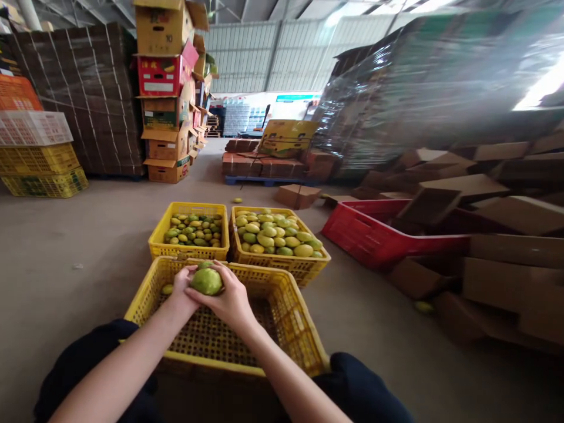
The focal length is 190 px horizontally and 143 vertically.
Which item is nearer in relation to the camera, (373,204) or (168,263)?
(168,263)

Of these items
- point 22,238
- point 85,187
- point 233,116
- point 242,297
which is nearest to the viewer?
point 242,297

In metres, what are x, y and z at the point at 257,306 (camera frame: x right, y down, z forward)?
(-0.093, 0.516, 0.825)

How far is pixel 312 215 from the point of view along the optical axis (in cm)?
219.4

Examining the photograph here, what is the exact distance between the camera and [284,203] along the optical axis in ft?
6.48

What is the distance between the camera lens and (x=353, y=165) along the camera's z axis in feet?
9.00

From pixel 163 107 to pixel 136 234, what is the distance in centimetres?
148.9

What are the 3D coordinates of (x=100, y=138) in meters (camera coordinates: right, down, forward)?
(-1.700, -1.008, 1.305)

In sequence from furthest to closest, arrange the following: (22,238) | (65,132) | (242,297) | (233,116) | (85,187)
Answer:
1. (233,116)
2. (85,187)
3. (65,132)
4. (22,238)
5. (242,297)

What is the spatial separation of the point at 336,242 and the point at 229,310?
1385 mm

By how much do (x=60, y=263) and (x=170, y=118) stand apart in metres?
1.73

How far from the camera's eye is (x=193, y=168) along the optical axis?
253.9cm

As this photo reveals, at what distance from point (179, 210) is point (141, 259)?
0.45 m

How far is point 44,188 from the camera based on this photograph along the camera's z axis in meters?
0.96

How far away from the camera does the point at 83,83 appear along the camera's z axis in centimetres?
101.1

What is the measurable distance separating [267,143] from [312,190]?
1.04 metres

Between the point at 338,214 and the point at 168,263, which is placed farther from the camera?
the point at 338,214

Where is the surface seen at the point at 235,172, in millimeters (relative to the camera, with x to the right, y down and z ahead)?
(-461, -574, 2058)

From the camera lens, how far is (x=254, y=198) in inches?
82.01

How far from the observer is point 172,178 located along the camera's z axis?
178.4cm

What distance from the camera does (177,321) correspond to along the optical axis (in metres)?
0.27

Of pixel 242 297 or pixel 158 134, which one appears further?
pixel 158 134

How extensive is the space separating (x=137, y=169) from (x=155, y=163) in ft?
0.75
